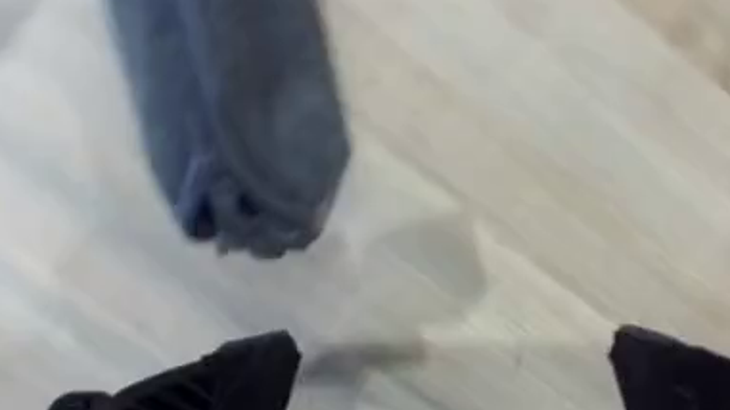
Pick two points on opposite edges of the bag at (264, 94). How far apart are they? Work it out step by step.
True size ≈ 8.7 cm
Edges: (141, 124), (335, 78)
Size in the image = sqrt((335 - 141)^2 + (124 - 78)^2) = 199 px
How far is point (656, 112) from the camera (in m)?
0.367
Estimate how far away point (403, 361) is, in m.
0.347
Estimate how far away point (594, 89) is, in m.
0.362
